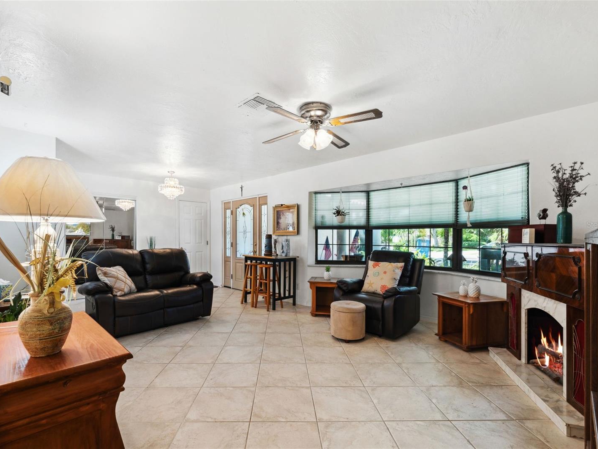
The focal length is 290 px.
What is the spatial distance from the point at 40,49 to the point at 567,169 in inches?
171

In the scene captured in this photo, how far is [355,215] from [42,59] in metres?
4.35

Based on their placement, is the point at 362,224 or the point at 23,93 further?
the point at 362,224

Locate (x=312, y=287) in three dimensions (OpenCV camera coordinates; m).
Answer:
(0.21, 0.98, 4.63)

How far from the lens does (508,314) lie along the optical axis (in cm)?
314

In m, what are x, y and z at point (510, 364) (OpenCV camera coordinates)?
(1.91, 1.27, 2.76)

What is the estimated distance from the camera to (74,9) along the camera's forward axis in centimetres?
150

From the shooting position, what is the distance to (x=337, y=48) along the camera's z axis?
6.19 feet

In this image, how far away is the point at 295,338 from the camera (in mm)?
3576

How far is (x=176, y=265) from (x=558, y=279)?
14.7 feet

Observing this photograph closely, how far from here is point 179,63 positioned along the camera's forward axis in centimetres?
202

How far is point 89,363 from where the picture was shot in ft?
3.58

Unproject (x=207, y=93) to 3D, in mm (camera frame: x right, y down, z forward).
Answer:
(-773, -1099, 2453)

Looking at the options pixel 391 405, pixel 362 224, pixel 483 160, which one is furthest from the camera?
pixel 362 224

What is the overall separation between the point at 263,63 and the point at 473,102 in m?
1.94

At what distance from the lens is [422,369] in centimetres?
281

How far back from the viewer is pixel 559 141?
2.92 meters

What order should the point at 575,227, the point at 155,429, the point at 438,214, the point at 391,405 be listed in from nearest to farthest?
the point at 155,429
the point at 391,405
the point at 575,227
the point at 438,214

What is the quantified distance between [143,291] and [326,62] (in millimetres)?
3551

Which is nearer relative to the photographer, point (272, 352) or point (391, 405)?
point (391, 405)

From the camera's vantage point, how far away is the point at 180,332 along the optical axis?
3.73 meters

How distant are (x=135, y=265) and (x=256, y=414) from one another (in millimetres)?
3045
